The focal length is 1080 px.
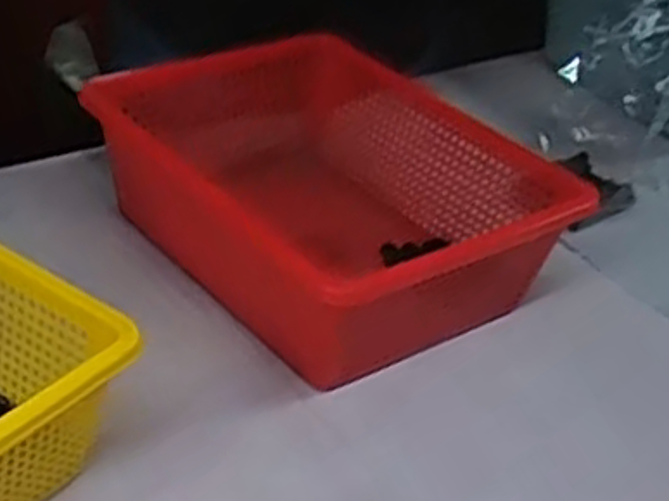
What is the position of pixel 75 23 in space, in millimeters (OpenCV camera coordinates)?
(-356, -312, 1484)

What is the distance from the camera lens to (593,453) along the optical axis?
680mm

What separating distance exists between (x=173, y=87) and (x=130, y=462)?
12.83 inches

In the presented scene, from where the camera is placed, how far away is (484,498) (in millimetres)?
630

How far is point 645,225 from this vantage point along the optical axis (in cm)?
91.7

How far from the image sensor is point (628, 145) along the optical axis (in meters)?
0.930

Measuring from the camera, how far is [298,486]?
619 mm

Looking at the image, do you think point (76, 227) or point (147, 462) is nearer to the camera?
point (147, 462)

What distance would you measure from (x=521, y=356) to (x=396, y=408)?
104 millimetres

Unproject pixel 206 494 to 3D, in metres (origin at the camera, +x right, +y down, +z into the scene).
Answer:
(-0.072, 0.139, 0.603)

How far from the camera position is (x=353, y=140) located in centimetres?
86.0

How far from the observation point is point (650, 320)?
78.8 cm

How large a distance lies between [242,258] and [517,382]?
20.0 cm

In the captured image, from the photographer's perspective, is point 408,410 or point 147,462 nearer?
point 147,462

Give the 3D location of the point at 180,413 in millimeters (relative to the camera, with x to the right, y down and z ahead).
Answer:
(-93, 99, 646)

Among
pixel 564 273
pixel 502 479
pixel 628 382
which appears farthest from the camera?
pixel 564 273

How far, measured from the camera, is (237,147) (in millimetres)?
850

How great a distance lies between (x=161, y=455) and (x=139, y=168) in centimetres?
21.7

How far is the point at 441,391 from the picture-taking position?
2.302 ft

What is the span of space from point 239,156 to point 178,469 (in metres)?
0.311

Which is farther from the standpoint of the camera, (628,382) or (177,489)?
(628,382)

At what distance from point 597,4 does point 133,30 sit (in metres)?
0.466

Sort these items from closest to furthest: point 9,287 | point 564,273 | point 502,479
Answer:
point 9,287
point 502,479
point 564,273
